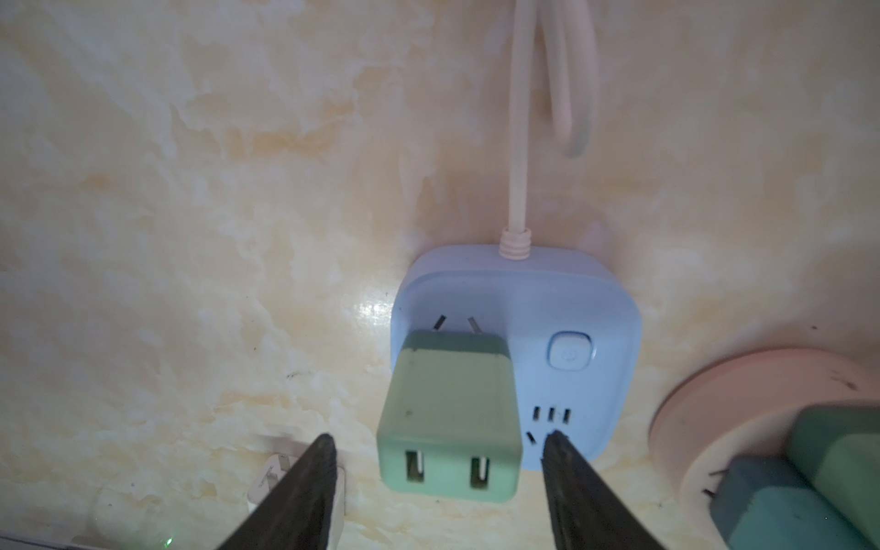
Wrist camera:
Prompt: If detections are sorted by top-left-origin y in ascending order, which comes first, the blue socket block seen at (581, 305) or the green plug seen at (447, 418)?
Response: The blue socket block

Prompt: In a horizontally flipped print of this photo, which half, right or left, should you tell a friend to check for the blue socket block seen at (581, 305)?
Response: Left

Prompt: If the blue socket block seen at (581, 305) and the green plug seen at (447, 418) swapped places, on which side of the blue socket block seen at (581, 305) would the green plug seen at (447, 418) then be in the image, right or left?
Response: Right

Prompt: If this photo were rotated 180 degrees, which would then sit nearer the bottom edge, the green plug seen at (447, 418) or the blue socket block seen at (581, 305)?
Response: The blue socket block

